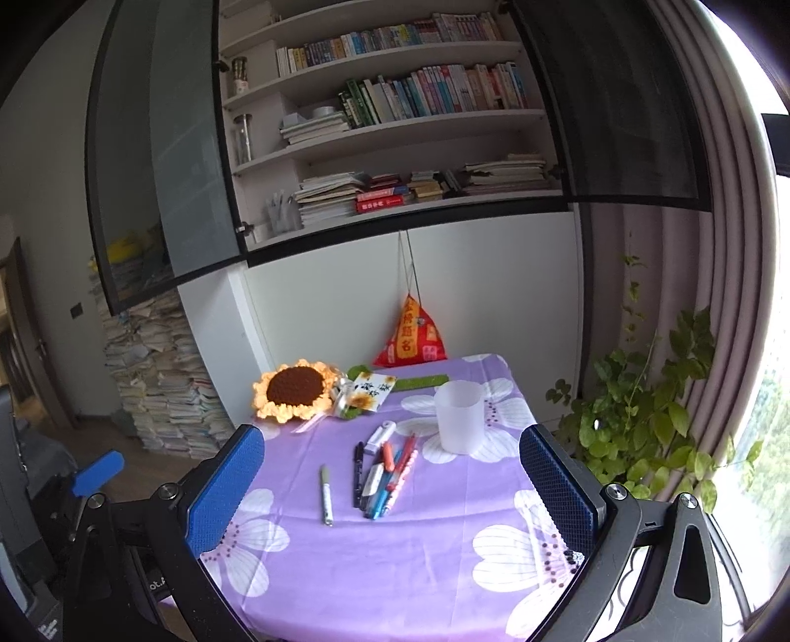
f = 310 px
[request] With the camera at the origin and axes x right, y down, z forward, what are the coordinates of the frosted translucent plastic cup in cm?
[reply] 9.6, 10.1, 40.3
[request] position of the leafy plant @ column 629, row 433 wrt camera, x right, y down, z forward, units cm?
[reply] 52.7, 21.3, 50.0
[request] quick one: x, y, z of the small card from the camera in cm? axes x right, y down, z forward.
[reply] -4.3, 10.6, 62.1
